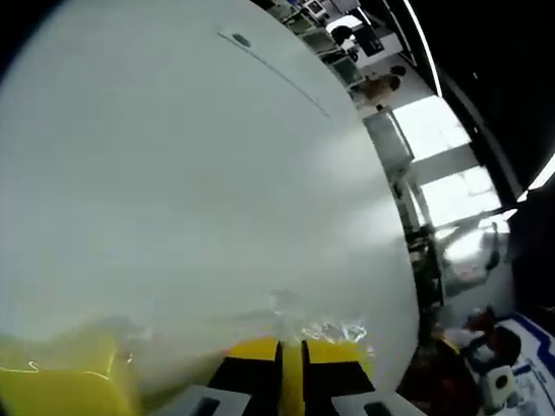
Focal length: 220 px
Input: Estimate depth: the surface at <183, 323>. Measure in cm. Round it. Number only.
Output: 9
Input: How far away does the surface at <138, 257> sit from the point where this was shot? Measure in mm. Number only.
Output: 91
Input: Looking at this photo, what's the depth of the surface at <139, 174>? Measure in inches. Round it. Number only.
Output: 4
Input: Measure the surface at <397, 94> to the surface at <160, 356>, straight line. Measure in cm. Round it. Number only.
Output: 607
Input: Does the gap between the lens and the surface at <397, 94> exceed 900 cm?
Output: no
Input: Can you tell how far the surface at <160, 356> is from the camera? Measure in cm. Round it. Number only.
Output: 8
